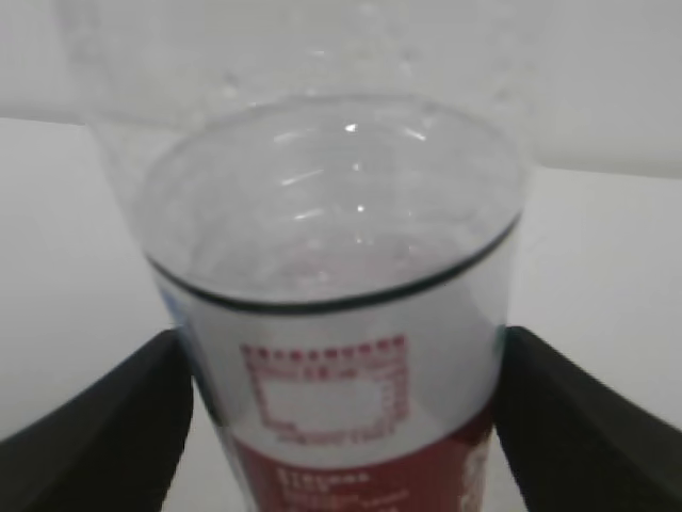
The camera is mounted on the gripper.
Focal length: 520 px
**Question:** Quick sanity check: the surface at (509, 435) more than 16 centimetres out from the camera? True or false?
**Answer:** False

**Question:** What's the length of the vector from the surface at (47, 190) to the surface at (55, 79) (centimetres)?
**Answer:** 12.8

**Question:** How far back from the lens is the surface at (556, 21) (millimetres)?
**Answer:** 278

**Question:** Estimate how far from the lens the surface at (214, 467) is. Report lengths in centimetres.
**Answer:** 18.0

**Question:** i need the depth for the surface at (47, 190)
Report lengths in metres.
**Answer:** 0.344

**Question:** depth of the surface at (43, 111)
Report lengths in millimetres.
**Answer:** 449

